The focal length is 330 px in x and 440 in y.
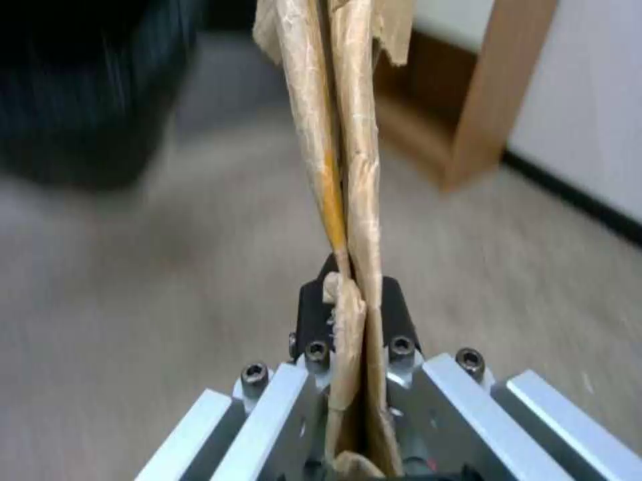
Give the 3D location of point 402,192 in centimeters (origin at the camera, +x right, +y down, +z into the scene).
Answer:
(21.2, -8.6, 84.7)

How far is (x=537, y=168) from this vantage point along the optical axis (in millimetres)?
968

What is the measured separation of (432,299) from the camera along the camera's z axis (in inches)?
24.00

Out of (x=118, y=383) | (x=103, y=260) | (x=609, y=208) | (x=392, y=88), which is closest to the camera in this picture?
(x=118, y=383)

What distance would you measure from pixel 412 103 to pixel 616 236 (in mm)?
629

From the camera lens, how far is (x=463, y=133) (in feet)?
2.632

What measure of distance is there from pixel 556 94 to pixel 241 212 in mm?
875

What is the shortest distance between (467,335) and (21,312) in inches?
27.29

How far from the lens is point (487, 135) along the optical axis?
0.888m

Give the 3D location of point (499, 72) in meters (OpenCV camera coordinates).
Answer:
(0.432, -0.299, 0.790)

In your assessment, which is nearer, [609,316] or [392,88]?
[609,316]

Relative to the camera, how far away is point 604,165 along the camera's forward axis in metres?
0.849

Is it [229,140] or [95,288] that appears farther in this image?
[229,140]

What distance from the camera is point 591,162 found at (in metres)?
0.867

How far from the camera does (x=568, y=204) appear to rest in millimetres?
924

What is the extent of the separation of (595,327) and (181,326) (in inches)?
29.20

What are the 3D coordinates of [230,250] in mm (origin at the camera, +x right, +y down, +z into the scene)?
(-170, 19, 622)

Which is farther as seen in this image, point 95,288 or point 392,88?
point 392,88

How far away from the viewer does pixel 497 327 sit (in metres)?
0.586

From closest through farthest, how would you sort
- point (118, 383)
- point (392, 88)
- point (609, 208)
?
1. point (118, 383)
2. point (609, 208)
3. point (392, 88)

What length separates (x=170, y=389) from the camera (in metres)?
0.431

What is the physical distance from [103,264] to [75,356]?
0.148 m

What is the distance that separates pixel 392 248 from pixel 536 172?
23.15 inches
